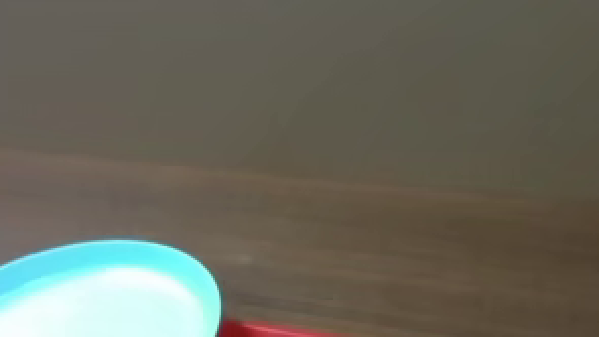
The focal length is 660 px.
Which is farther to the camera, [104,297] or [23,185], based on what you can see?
[23,185]

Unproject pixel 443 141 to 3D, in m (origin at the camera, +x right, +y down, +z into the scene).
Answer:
(0.138, -0.026, 0.615)

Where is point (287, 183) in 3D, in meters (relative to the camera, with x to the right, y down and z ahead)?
(-0.009, 0.016, 0.661)

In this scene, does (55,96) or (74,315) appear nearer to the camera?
(74,315)

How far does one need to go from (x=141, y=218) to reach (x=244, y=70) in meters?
0.17

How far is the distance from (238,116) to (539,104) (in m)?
0.30

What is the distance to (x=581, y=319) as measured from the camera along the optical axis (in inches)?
16.41

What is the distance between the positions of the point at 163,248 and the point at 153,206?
0.17 m

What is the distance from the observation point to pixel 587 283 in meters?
0.46

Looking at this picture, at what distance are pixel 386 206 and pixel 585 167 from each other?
0.607 feet

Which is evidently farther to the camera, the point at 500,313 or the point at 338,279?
the point at 338,279

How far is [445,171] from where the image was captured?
62.5 centimetres

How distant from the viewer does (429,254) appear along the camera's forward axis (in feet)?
1.68

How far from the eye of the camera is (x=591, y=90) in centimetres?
54.5

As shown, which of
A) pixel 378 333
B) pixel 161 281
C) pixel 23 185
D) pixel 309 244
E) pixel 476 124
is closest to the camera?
pixel 378 333

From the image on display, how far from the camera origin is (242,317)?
1.469ft

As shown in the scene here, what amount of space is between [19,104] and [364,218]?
17.05 inches

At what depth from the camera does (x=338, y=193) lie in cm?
63.2

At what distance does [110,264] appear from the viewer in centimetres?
47.4

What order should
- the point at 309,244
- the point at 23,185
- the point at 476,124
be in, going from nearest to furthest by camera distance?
the point at 309,244 < the point at 476,124 < the point at 23,185

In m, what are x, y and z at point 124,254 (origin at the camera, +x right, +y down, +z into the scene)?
(-0.118, 0.060, 0.473)

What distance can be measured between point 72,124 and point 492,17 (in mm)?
472

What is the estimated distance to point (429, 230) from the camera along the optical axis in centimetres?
55.2
